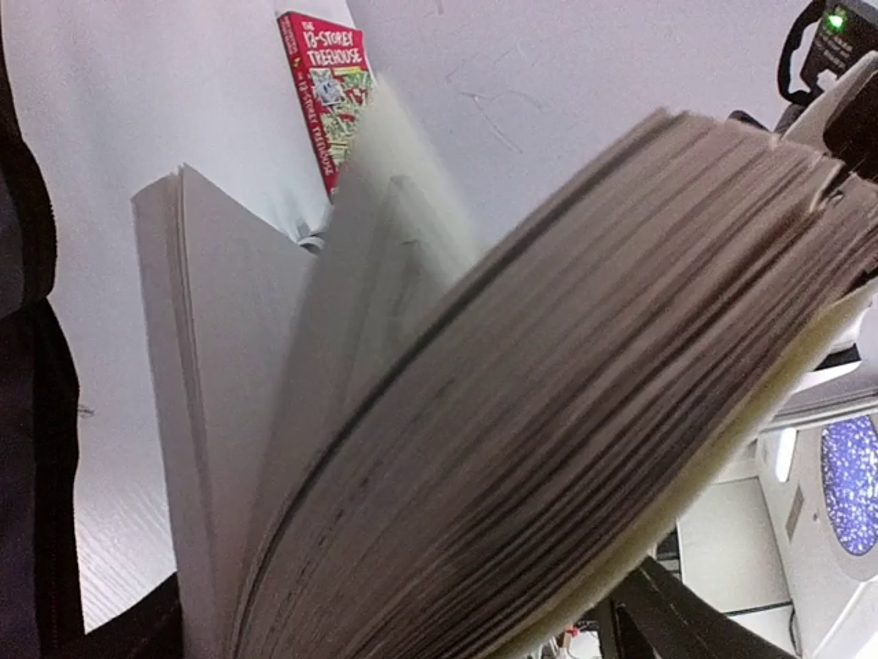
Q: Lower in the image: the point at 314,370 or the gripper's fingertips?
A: the gripper's fingertips
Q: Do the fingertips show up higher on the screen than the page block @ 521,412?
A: no
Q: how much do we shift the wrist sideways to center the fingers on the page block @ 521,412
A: right: 0.5 in
